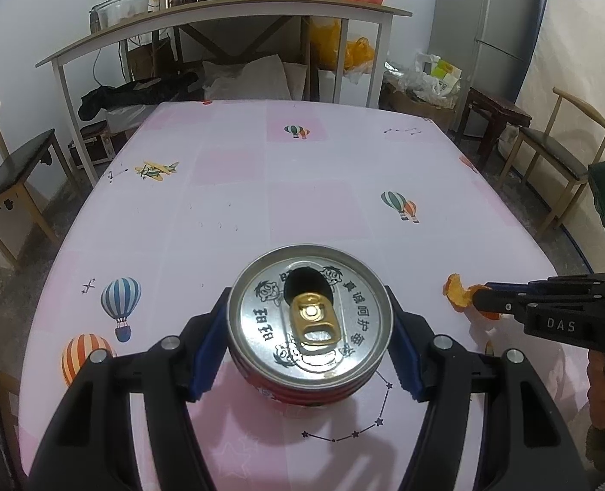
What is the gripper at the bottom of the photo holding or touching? The gripper has a drink can between its two fingers.
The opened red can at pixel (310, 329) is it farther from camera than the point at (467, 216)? no
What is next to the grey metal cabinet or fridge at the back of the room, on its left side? A cardboard box with plastic bags on it is to the left of the grey cabinet or fridge.
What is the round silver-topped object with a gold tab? It is an opened drink can.
